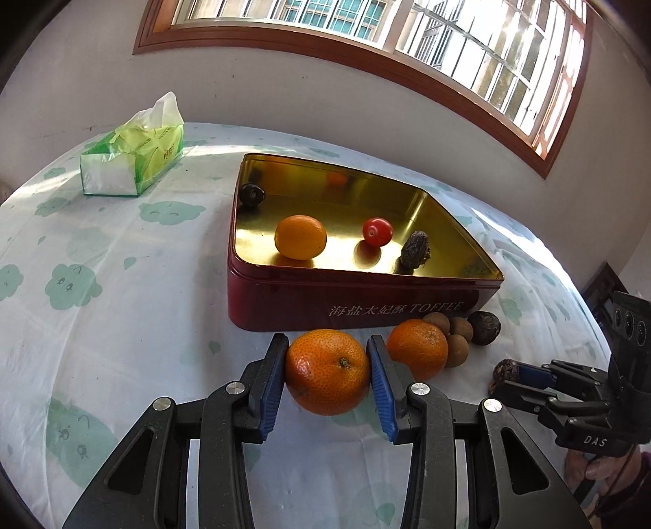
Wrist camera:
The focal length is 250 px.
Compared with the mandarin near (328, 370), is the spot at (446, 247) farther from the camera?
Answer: Yep.
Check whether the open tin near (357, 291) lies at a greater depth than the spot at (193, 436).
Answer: Yep.
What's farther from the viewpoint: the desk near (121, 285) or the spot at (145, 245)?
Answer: The spot at (145, 245).
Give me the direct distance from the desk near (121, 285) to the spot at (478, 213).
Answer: 665 mm.
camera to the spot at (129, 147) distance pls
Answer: 175 mm.
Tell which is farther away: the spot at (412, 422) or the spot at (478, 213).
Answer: The spot at (478, 213).
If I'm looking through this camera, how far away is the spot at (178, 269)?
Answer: 158 mm.
